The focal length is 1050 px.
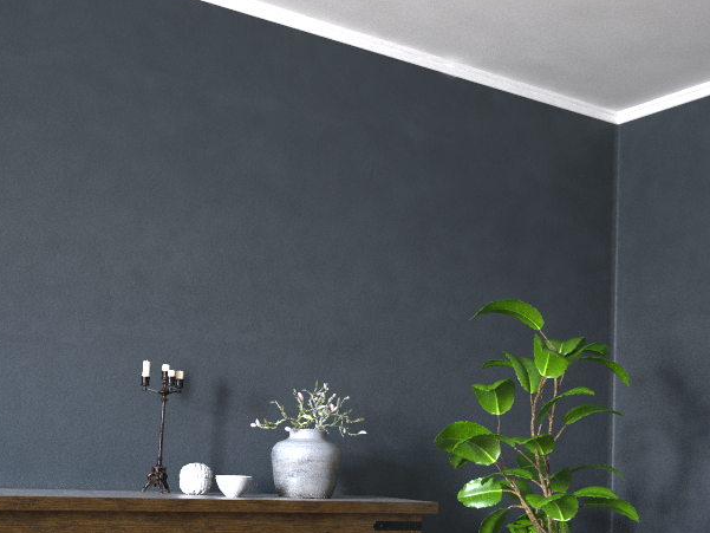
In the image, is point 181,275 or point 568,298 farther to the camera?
point 568,298

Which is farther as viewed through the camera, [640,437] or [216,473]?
[640,437]

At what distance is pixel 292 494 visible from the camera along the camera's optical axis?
11.5 feet

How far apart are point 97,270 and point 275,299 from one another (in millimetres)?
678

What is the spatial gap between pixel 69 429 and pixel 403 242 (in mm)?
1531

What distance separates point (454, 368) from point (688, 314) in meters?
1.07

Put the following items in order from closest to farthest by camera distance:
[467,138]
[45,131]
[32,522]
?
[32,522] < [45,131] < [467,138]

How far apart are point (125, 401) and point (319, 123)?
1.32 m

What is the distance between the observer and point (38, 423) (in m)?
3.41

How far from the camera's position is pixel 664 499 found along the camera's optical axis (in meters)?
4.44

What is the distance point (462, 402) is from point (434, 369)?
0.20m

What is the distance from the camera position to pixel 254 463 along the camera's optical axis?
379cm

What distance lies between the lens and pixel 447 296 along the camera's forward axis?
435cm

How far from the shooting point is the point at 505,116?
15.2 feet

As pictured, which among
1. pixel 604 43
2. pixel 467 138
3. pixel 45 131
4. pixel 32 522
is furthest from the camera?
pixel 467 138

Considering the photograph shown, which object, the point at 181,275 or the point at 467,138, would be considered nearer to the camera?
the point at 181,275

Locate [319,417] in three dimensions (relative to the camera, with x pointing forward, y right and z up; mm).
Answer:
(3956, -134, -574)

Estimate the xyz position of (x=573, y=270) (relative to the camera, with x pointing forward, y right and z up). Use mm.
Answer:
(4751, 998, -16)

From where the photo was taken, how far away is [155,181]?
3.73 meters

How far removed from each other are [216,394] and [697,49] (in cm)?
234

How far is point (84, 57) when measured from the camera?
366cm

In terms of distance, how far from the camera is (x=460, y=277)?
440 centimetres

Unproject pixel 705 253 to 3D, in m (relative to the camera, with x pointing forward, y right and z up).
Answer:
(4.45, 1.51, 0.06)
